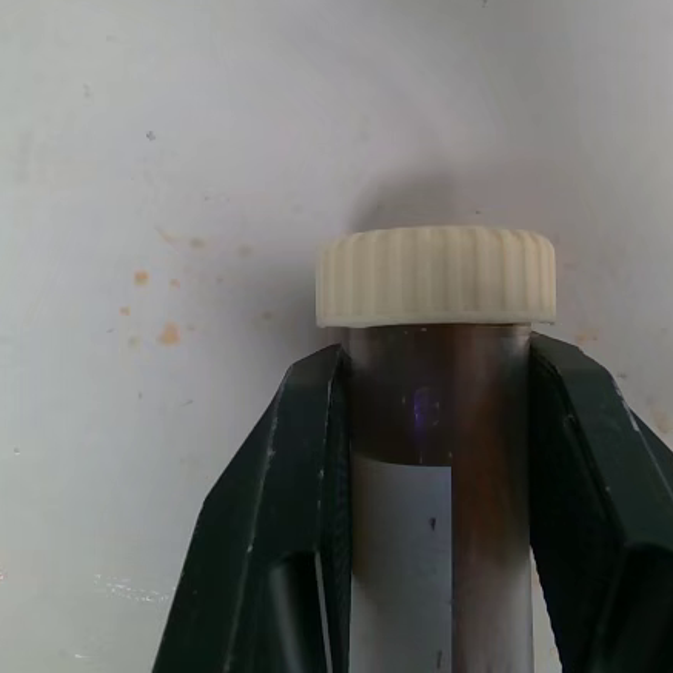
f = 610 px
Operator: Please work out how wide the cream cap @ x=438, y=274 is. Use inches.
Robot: About 0.5 inches across.
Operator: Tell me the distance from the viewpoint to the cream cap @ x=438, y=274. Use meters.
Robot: 0.078 meters.
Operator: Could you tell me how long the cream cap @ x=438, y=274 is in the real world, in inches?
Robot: Probably 1.3 inches.
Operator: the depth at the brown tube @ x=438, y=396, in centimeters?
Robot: The depth is 7.8 centimeters.
